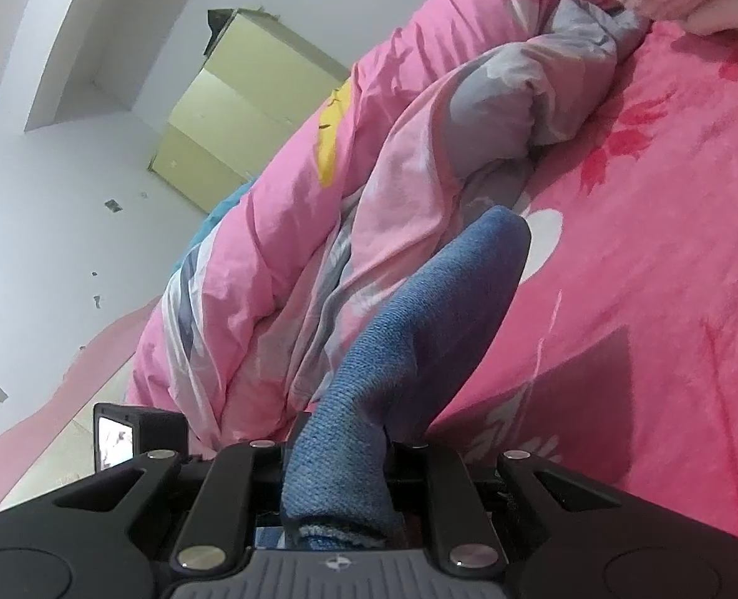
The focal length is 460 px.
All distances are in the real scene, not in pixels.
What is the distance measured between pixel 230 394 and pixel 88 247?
5.321 feet

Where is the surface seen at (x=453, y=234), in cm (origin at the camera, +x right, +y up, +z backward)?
(9.4, 7.2, -50.9)

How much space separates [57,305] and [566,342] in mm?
1847

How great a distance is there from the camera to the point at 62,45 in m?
1.78

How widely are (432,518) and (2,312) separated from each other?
73.59 inches

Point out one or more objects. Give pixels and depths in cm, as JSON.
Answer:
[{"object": "blue garment", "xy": [430, 321], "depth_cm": 11.7}, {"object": "pink bedspread", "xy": [717, 290], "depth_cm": 16.1}]

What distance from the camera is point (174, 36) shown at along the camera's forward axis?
94.43 inches

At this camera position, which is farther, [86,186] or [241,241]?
[86,186]

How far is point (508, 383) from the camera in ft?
0.92

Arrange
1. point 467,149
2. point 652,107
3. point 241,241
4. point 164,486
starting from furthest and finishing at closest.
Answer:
point 241,241
point 467,149
point 652,107
point 164,486

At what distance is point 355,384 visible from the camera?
101 mm

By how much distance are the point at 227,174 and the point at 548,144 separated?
2141mm

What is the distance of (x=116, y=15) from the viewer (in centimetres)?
227.3

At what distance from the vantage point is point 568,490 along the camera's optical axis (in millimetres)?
74

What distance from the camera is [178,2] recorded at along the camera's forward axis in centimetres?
227.8

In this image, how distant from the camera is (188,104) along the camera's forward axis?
7.081 ft

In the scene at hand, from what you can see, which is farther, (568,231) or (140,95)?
(140,95)

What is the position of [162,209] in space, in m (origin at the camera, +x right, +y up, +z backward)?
(-1.104, 0.490, -2.303)
